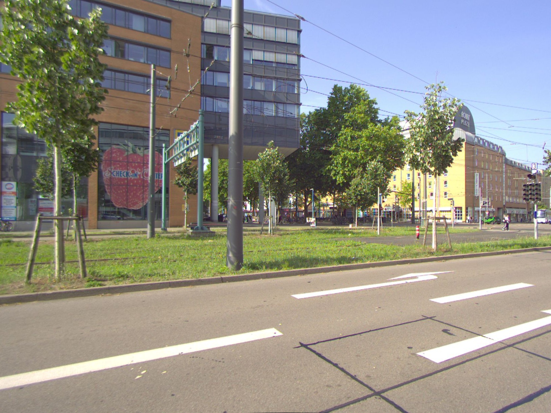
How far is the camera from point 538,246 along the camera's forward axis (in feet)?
42.7

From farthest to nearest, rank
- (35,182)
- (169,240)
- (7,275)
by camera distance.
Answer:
(35,182), (169,240), (7,275)

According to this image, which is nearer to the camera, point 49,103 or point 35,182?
point 49,103

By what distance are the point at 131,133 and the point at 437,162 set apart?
3749 centimetres

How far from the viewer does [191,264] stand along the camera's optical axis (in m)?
9.32

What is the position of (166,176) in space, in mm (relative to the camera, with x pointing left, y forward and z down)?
(11920, 37786, -3188)

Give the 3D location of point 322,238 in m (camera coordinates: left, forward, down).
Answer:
(-2.64, 18.70, 1.73)

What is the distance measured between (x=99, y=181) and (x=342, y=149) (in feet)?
95.5

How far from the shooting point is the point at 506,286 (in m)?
6.42

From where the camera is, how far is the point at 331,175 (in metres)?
46.6

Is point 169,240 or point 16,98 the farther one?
point 169,240

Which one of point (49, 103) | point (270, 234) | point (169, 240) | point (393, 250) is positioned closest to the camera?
point (49, 103)

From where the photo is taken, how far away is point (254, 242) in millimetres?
16952

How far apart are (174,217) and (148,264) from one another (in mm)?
29635

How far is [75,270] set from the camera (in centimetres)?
791

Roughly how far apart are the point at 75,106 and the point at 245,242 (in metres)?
10.9

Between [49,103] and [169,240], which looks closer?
[49,103]

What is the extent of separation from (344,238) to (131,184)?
26143 mm

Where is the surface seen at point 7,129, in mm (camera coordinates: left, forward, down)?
(26408, 34771, -7310)

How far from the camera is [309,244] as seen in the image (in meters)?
16.1

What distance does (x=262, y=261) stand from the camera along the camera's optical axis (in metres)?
9.01

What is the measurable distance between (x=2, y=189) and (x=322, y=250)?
109 ft

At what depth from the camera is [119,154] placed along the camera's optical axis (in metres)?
35.8
